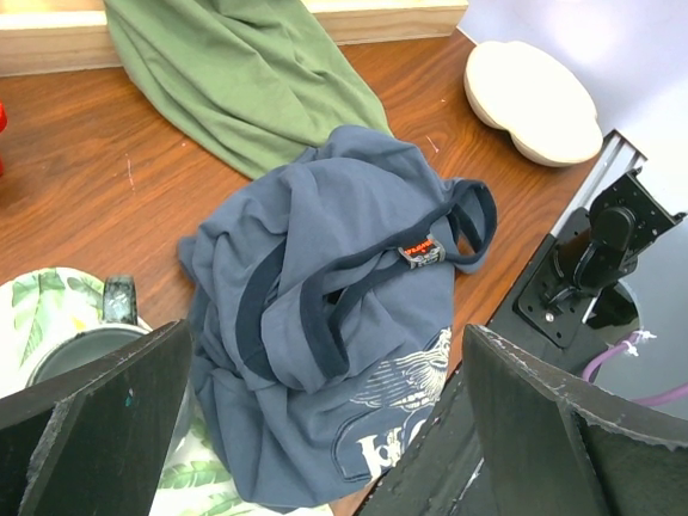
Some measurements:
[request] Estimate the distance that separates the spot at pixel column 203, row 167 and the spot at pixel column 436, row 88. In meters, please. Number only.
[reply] 0.335
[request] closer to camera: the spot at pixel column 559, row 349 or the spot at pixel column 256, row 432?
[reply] spot at pixel column 256, row 432
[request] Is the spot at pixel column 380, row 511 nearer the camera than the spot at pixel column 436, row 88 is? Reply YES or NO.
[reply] YES
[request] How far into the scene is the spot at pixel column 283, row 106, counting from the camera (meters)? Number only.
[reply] 0.451
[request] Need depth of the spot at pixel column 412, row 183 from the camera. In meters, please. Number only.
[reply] 0.451
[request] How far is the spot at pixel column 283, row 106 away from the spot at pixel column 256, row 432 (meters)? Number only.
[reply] 0.298
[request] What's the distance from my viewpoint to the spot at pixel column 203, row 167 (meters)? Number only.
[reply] 0.447
